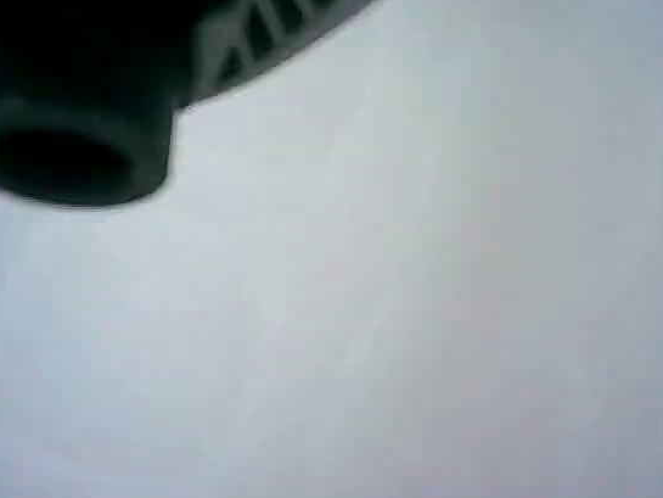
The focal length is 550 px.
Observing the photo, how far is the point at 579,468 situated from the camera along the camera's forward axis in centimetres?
28.1

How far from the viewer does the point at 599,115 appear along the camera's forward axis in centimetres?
25.8

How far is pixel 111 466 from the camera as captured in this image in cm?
27.7

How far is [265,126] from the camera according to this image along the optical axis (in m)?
0.255

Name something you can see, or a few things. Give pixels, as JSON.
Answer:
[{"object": "black sleeve", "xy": [59, 140]}]

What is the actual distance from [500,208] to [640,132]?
0.072 metres

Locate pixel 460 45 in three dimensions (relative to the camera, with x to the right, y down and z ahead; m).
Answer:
(0.058, -0.092, 0.253)

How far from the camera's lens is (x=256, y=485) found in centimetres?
28.0

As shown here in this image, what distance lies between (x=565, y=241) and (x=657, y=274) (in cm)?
4.8

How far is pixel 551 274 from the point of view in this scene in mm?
268

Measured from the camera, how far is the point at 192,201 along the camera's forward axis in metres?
0.260

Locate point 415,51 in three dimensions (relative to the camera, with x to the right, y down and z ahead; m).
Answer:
(0.038, -0.089, 0.252)

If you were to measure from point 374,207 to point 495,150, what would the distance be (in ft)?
0.203

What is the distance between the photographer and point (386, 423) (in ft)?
0.905

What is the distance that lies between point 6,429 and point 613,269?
30.8 centimetres
